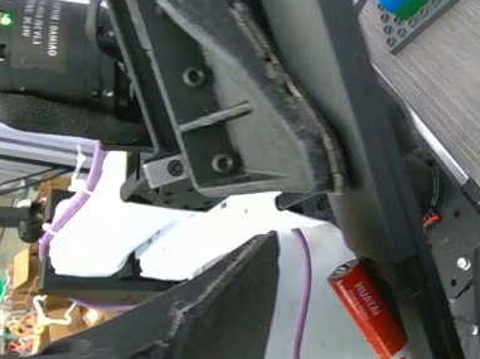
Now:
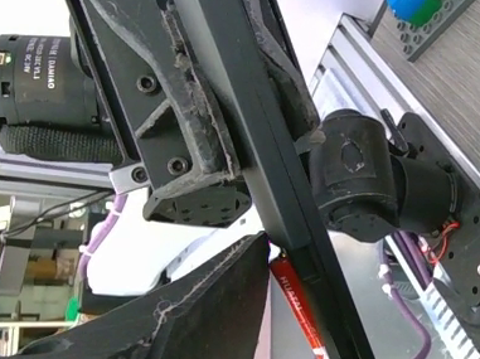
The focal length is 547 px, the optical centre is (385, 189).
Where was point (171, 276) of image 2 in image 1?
[141, 258]
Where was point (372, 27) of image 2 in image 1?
hidden
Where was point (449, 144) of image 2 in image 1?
[430, 138]
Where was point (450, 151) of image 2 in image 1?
[432, 146]
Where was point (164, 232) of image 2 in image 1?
[138, 213]
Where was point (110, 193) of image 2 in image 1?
[67, 170]
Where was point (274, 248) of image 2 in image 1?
moved
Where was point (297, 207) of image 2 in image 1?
moved
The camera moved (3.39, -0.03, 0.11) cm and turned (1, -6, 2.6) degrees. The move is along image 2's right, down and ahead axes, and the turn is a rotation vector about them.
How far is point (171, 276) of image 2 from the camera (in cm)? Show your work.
Same point in image 1: (141, 258)
Lens distortion: small
Without the rotation = (141, 258) rotated by (-1, 6, -2.6) degrees = (210, 274)
Disparity in x = 210 − 171 = 39 px
Pixels from centre = 210 − 385 = -175 px
Depth = (focal length × move right − pixels from centre × move ahead) / disparity = (547 × 3.39 − (-175) × 0.11) / 39 = (1854.33 − (-19.25)) / 39 = 1873.58 / 39 = 48.0 cm
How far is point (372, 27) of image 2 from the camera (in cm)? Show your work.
Same point in image 1: hidden, so can't triangulate
Estimated depth ≈ 65.7 cm
